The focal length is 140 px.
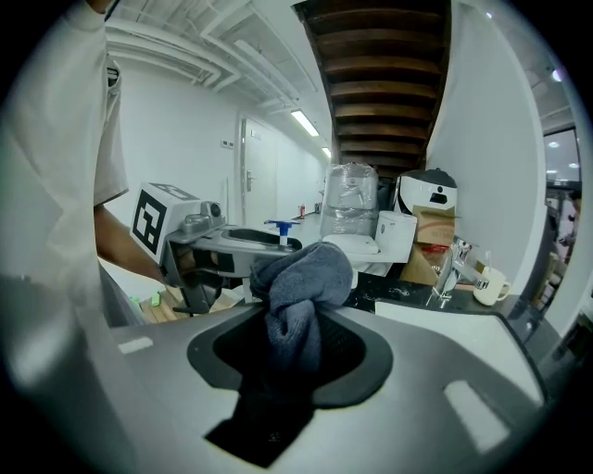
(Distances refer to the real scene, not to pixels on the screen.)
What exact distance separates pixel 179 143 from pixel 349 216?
6.420ft

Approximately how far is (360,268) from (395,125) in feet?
5.80

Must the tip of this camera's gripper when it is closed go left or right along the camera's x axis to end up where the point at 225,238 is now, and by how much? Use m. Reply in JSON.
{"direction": "left", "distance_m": 0.066}

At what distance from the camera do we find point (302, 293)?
0.09 metres

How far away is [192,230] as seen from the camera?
0.12m

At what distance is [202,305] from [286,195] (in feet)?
10.49

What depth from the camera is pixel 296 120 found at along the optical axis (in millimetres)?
2739

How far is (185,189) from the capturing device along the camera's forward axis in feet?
4.35

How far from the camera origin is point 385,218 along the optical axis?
918 mm

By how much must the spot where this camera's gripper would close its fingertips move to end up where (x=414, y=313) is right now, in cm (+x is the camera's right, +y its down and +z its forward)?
(30.0, 14.2, 14.6)

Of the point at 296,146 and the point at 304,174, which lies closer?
the point at 296,146

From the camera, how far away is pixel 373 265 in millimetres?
1010

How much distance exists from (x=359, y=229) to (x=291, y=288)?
1313 millimetres

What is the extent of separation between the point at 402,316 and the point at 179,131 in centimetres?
215.2

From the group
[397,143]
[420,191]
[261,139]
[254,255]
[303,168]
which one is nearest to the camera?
[254,255]

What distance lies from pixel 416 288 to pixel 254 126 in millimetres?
2715

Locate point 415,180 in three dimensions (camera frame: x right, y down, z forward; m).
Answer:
(1.010, -0.439, 0.913)

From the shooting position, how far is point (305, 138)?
11.434 feet

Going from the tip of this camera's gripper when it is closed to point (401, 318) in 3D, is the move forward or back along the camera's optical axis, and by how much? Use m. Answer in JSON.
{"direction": "forward", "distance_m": 0.137}

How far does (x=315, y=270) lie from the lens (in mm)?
98

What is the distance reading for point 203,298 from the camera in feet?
0.46

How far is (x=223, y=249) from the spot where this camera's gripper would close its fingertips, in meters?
0.07

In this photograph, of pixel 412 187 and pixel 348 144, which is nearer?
pixel 412 187

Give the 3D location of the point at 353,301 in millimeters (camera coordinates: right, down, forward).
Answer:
(141, 162, 301)

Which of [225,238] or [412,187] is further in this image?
[412,187]

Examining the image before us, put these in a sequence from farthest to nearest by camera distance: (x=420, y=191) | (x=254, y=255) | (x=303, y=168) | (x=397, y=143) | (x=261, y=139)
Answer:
(x=303, y=168)
(x=261, y=139)
(x=397, y=143)
(x=420, y=191)
(x=254, y=255)

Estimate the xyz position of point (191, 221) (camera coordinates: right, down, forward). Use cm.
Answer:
(-10.7, -1.2, 12.6)
